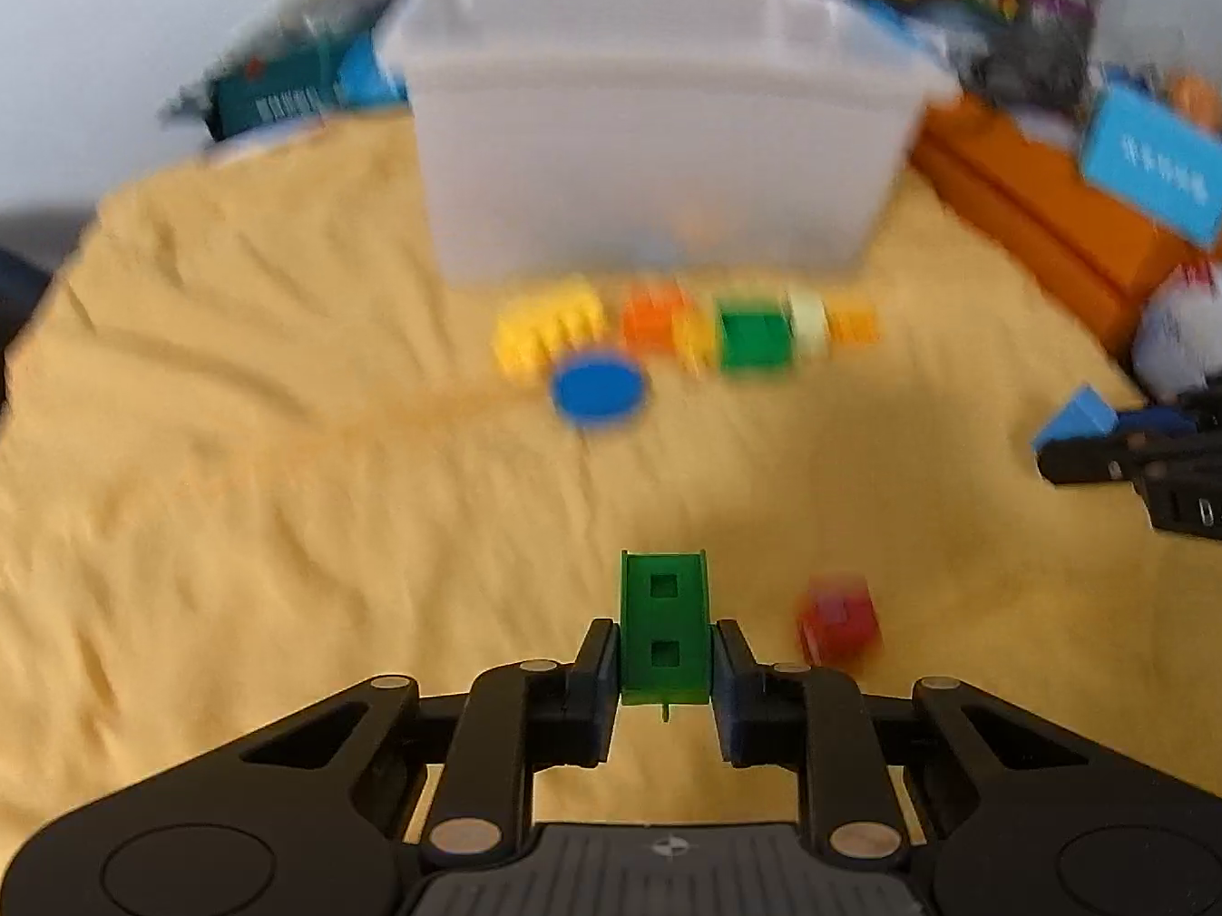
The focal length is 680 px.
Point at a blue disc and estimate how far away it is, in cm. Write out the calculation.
Pixel: (599, 386)
Endpoints: (548, 394), (646, 380)
Size in pixels = √((646 - 548)² + (394 - 380)²) = 99 px
Real size ≈ 4.1 cm
Depth = focal length × real size / size in pixels = 680 × 4.1 / 99 = 28.2 cm
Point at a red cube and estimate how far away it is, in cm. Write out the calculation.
Pixel: (837, 625)
Endpoints: (796, 632), (877, 621)
Size in pixels = √((877 - 796)² + (632 - 621)²) = 82 px
Real size ≈ 2.6 cm
Depth = focal length × real size / size in pixels = 680 × 2.6 / 82 = 21.6 cm
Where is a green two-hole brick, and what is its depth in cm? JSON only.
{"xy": [665, 611], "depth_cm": 15.1}
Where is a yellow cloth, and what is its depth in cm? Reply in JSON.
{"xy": [257, 475], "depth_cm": 22.8}
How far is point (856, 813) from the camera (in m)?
0.065
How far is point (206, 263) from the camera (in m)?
0.308
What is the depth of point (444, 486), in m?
0.241
